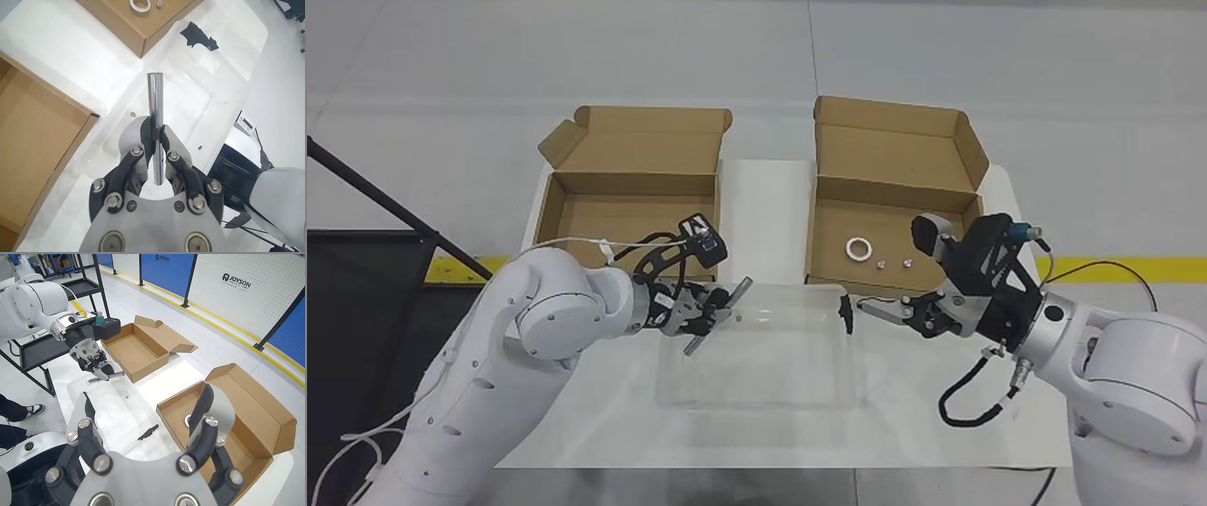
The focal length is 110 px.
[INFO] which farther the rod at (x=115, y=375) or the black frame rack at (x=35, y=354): the black frame rack
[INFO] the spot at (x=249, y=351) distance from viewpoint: 148.8 cm
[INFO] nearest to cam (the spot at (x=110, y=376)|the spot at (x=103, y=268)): the spot at (x=110, y=376)
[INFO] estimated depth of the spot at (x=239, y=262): 120.3 cm
